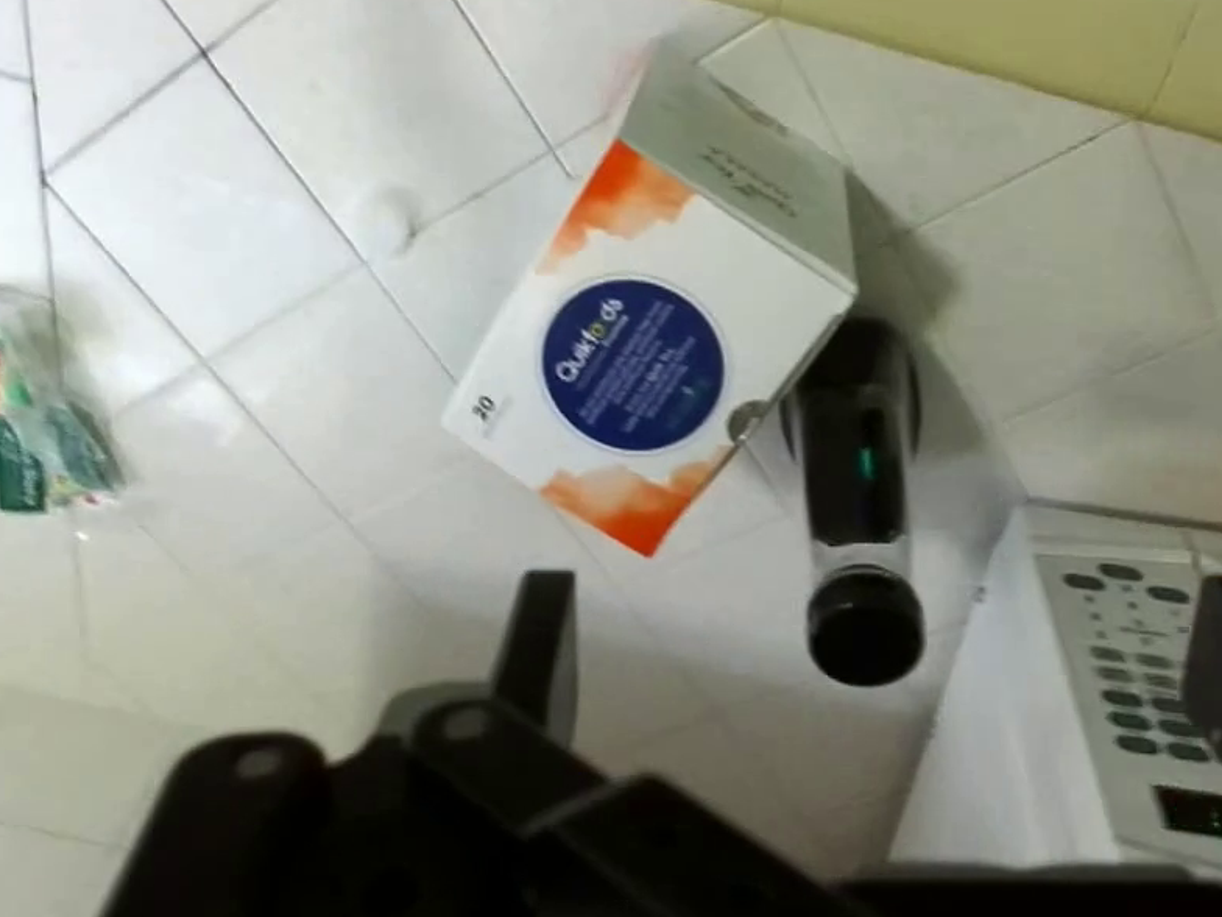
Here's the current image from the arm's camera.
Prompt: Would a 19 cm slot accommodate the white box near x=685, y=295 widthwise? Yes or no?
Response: Yes.

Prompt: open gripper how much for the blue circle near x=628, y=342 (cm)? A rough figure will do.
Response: 6

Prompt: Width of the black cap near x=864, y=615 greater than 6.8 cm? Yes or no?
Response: No.

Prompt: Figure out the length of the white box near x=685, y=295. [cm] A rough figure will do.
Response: 17

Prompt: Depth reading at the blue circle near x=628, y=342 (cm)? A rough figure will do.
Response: 40

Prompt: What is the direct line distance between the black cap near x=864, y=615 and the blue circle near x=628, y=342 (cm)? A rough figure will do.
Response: 12

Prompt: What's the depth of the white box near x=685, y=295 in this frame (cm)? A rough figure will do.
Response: 39

